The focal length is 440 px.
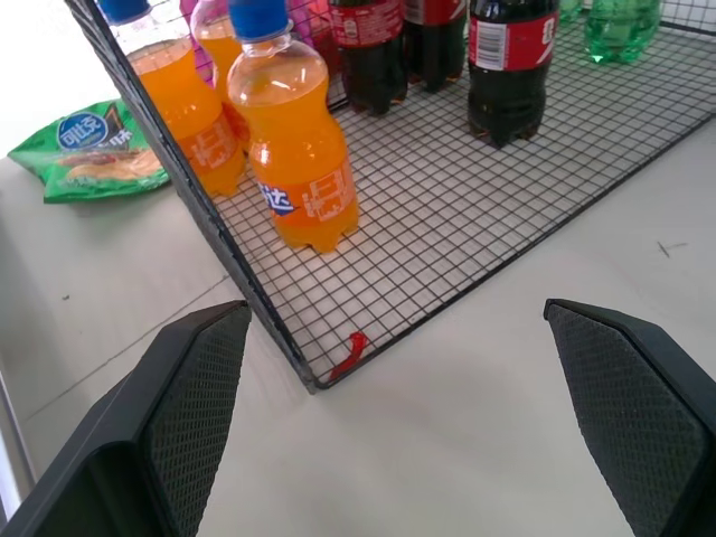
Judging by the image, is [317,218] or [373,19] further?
[373,19]

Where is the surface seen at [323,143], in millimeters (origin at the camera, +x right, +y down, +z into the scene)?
(-20, -77, 261)

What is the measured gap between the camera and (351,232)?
1.060 ft

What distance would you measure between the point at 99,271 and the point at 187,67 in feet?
0.57

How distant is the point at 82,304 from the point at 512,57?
359 mm

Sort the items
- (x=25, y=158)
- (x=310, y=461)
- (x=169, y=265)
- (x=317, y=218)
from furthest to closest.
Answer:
(x=25, y=158) → (x=169, y=265) → (x=317, y=218) → (x=310, y=461)

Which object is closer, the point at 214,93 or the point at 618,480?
the point at 618,480

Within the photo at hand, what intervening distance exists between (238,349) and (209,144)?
11.27 inches

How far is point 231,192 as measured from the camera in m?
0.38

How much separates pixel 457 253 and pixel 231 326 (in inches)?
8.70

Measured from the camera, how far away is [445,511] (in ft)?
0.63

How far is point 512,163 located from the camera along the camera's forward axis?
34.3 centimetres

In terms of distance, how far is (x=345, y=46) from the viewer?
0.36 meters

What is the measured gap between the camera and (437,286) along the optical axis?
0.28 metres

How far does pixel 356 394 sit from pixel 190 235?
203 mm

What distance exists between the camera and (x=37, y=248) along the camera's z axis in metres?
0.38

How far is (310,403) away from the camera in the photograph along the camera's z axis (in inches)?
9.41

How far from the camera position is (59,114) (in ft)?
1.76

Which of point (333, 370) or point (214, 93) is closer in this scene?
point (333, 370)

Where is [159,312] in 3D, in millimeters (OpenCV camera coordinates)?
(-139, 29, 307)

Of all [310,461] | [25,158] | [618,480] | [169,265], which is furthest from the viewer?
[25,158]

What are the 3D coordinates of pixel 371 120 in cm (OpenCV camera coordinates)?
(1.5, -14.6, 41.9)

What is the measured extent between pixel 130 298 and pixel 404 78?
297 mm
